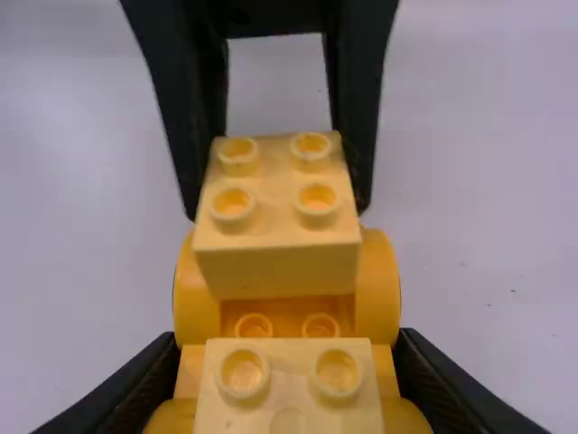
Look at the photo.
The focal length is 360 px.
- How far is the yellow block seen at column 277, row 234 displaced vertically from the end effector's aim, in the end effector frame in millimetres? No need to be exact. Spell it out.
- forty-one millimetres up
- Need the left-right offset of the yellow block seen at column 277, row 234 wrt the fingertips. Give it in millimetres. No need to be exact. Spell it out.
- three millimetres left
